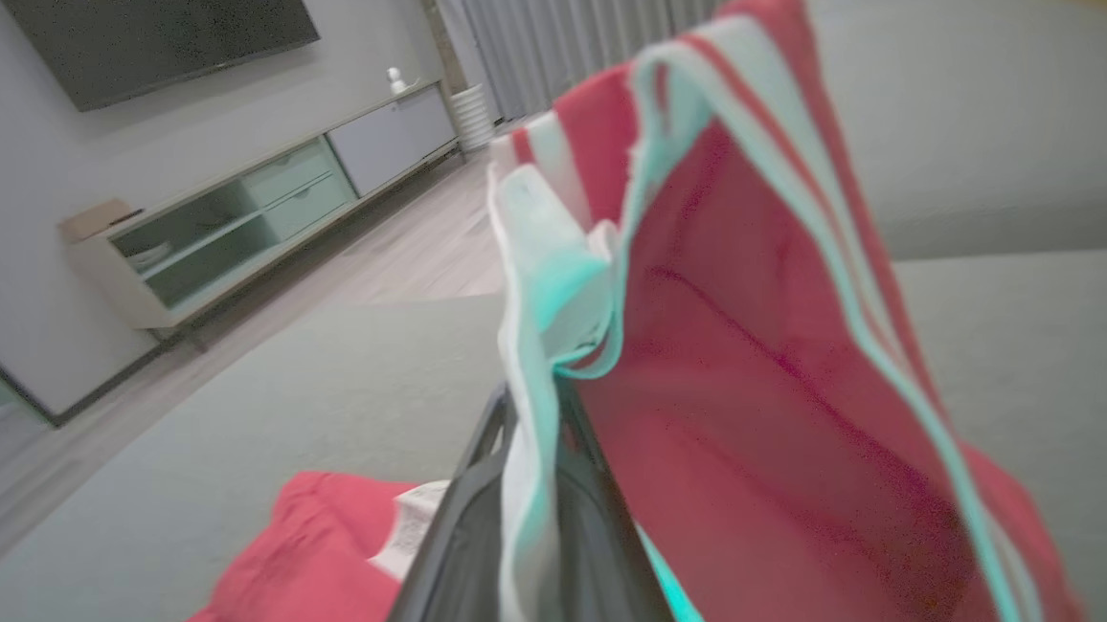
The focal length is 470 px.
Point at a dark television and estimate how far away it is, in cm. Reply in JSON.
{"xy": [133, 33], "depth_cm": 166.6}
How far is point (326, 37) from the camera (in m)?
2.424
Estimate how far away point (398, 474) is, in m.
0.256
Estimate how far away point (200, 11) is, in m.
1.862
